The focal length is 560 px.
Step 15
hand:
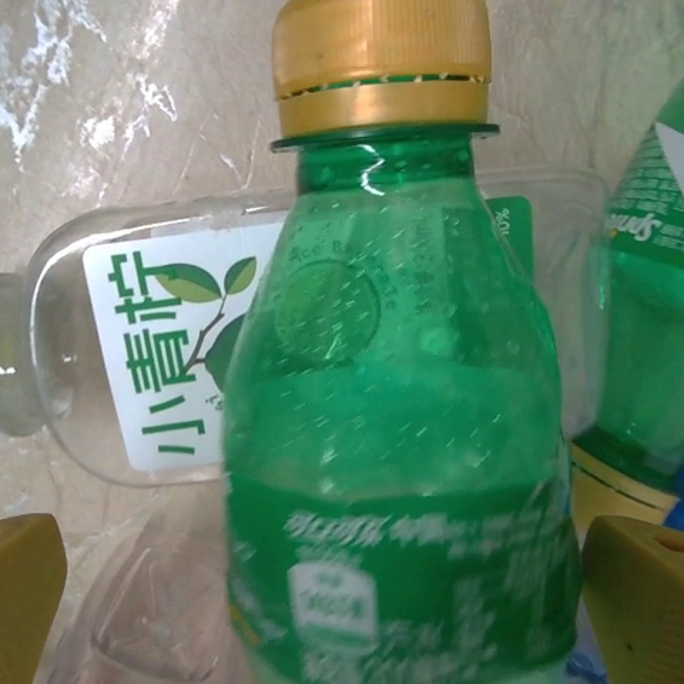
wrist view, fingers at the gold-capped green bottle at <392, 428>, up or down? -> up
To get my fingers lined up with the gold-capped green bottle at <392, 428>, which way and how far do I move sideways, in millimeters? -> right: 9
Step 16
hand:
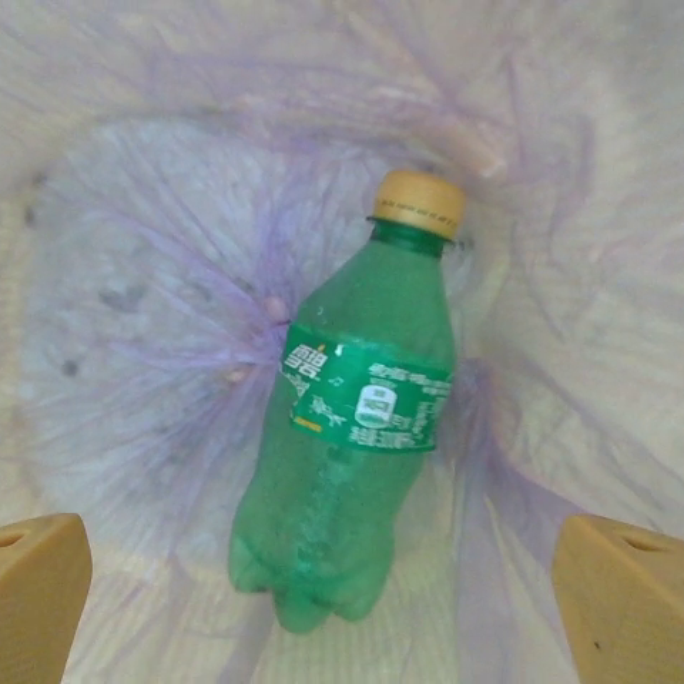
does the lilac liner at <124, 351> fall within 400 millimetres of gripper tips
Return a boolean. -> true
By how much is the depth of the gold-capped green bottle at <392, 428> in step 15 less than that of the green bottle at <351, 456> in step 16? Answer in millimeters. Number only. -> 101
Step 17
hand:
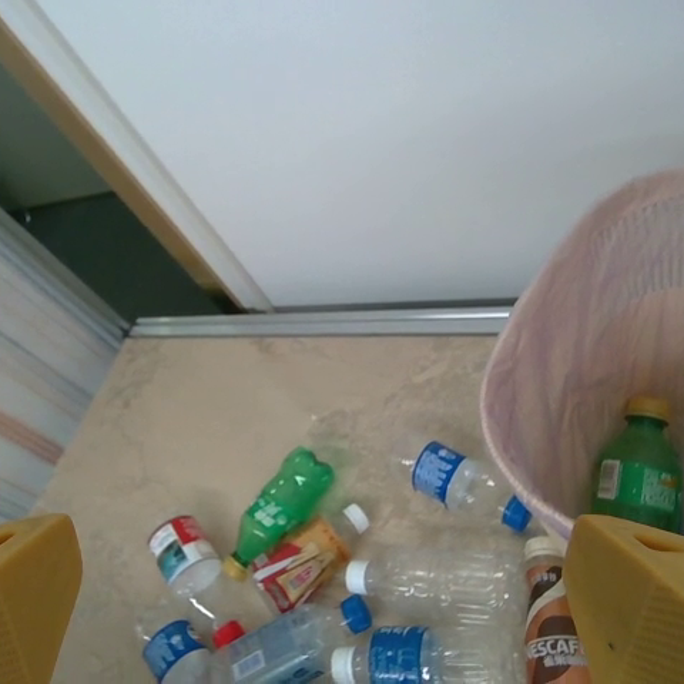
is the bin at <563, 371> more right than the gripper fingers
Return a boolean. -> true
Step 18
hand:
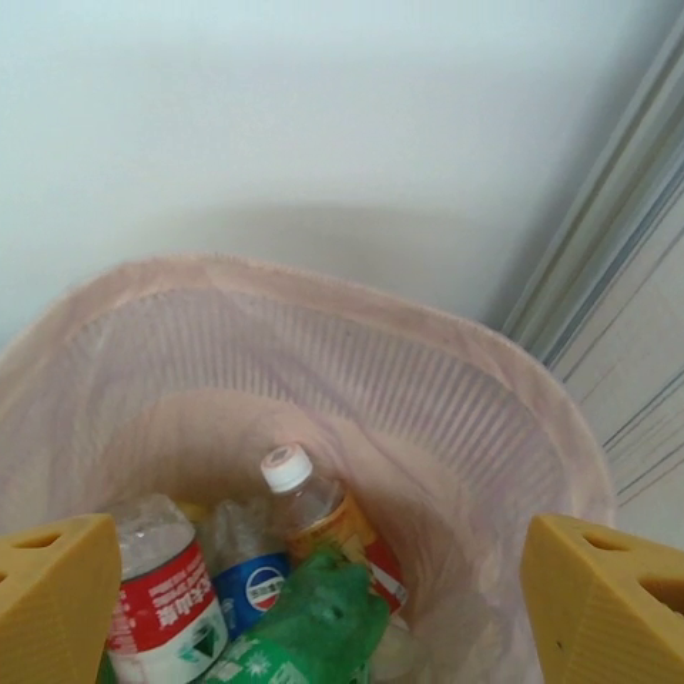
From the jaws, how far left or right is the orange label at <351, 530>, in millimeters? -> right: 18
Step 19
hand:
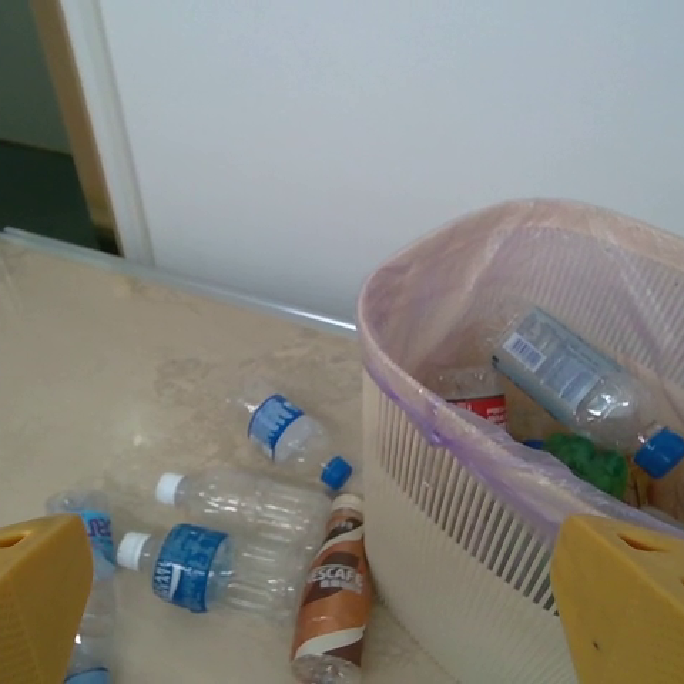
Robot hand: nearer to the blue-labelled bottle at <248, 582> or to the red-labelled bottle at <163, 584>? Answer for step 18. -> red-labelled bottle
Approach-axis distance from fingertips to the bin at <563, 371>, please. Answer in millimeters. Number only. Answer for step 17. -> 260
